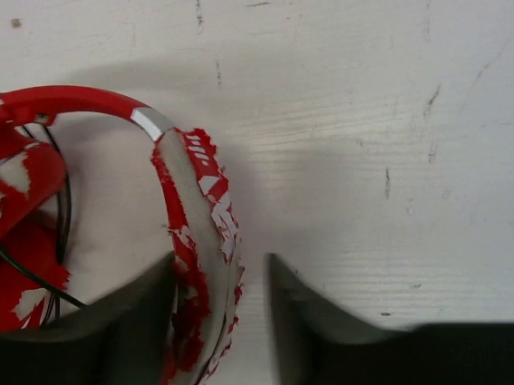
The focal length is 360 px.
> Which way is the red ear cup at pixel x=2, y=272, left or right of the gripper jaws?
Left
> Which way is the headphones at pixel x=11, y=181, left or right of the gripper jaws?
Left
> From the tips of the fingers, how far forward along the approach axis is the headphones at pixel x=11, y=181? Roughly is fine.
4 centimeters
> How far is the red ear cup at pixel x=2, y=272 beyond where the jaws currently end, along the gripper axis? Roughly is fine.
1 centimeter
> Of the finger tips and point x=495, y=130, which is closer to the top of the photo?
Point x=495, y=130
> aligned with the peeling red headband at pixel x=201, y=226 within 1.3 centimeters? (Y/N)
N
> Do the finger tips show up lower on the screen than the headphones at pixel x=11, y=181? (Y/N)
Y
